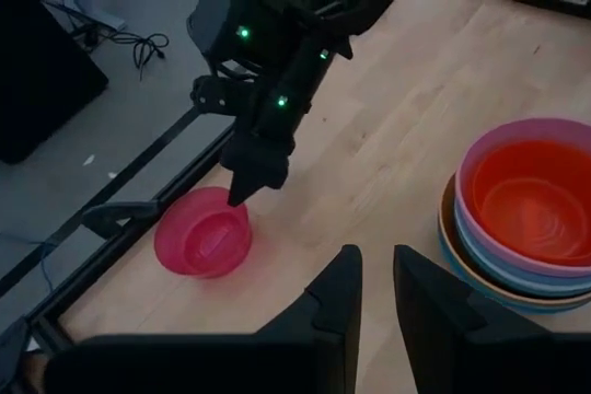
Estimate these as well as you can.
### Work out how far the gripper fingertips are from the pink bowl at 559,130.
29.4 cm

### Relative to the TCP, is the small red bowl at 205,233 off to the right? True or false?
false

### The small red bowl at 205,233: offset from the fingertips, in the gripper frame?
20.1 cm left, 14.7 cm down, 33.2 cm forward

